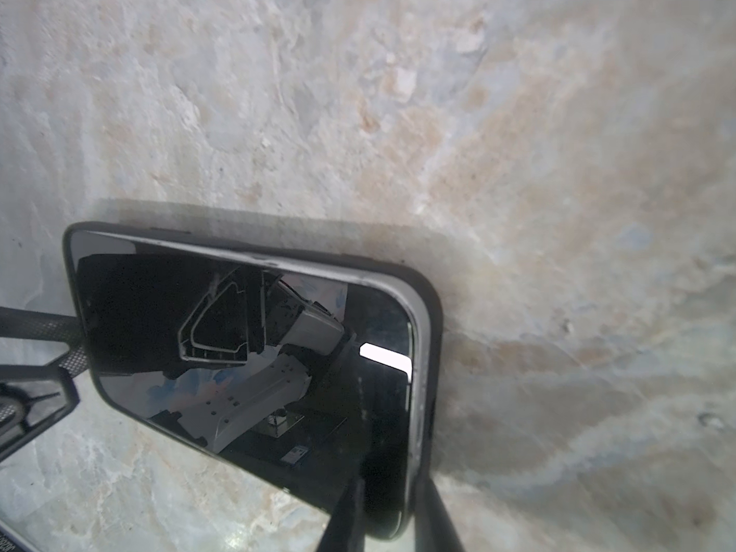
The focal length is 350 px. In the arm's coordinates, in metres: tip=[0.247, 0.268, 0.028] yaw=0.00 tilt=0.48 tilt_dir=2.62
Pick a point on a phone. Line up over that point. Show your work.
Phone: pixel (271, 354)
Where the gripper would land: (390, 488)
Error right in the image: about -0.039 m
Error up in the image: about 0.031 m
Image right, in the arm's axes = (cos(yaw), sin(yaw)) = (cos(0.00), sin(0.00)) = (1.000, 0.000)
Image up, in the arm's axes = (-sin(yaw), cos(yaw)) = (0.000, 1.000)
Move = error right * image right + error up * image up = -0.039 * (1.000, 0.000) + 0.031 * (0.000, 1.000) = (-0.039, 0.031) m
Goal = tip + move = (0.247, 0.268) + (-0.039, 0.031) = (0.208, 0.299) m
Distance to move = sqrt((-0.039)^2 + 0.031^2) = 0.050 m
Already lined up (within 0.02 m)? 0.050 >= 0.02, so no
